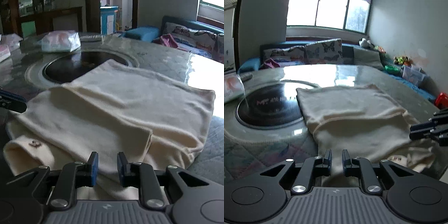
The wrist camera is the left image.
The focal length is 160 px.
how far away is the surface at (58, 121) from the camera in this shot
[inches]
9.1

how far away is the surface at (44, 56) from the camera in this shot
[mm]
515

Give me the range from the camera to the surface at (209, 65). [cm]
48.4

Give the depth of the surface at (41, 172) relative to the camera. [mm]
83

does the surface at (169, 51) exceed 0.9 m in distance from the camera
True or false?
False

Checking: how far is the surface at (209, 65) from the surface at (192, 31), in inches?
53.2

